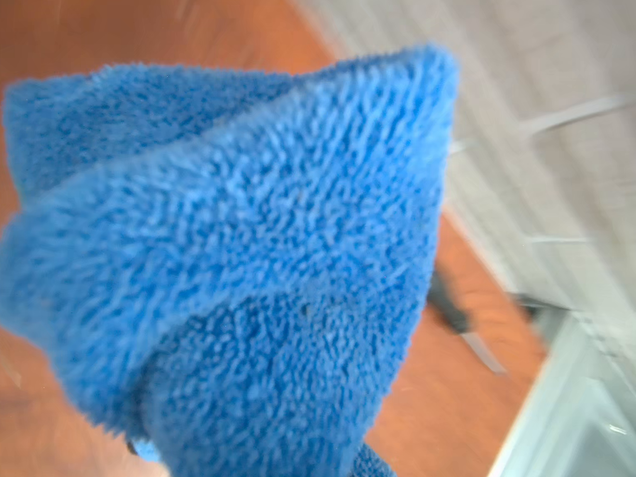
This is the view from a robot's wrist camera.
Query: Which is the closer of the two, point (x=35, y=435) or point (x=531, y=266)?
Result: Point (x=35, y=435)
Query: Which is the closer of the two, point (x=564, y=385) or point (x=547, y=222)?
Result: Point (x=547, y=222)
Query: Which is the closer of the two, point (x=593, y=306) or point (x=174, y=42)?
Result: Point (x=174, y=42)
Query: Estimate the distance between the camera and point (x=507, y=273).
Result: 13.4 inches
